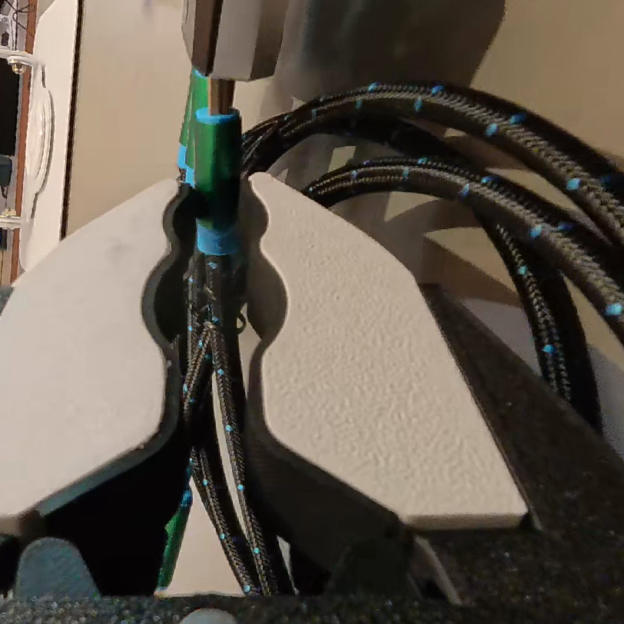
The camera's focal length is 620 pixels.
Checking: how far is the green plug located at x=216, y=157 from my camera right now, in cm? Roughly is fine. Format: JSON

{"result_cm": 13}

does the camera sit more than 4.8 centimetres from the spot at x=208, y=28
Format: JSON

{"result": true}

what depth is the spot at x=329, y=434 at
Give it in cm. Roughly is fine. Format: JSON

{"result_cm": 8}

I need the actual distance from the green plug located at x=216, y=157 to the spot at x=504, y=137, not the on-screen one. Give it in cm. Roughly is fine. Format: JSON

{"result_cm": 6}

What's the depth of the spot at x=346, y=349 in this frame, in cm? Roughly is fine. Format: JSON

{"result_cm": 9}

